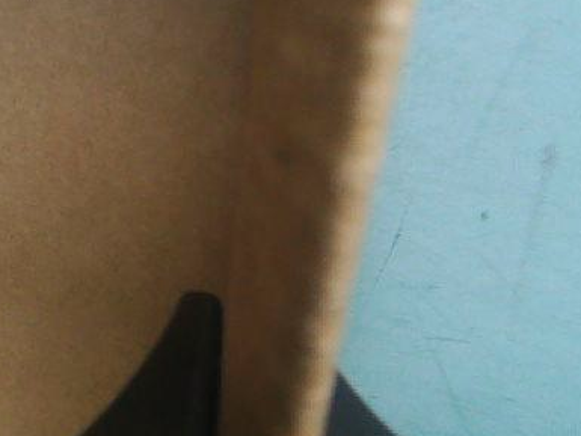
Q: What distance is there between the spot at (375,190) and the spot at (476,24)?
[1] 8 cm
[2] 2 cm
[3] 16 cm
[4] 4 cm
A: [1] 8 cm
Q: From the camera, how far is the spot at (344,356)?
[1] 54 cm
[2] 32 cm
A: [2] 32 cm
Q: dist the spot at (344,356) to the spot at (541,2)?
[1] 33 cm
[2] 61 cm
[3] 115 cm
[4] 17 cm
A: [4] 17 cm
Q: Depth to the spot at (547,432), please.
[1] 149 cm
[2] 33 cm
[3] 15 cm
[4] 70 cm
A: [2] 33 cm
